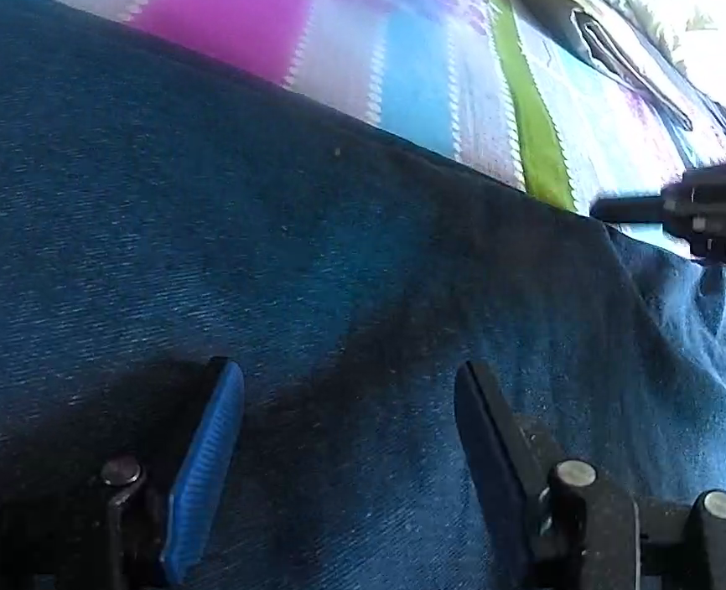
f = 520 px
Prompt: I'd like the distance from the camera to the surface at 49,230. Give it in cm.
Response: 11.7 cm.

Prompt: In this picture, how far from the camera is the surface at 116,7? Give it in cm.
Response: 15.7 cm.

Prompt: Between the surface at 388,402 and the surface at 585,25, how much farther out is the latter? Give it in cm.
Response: 31.4 cm.

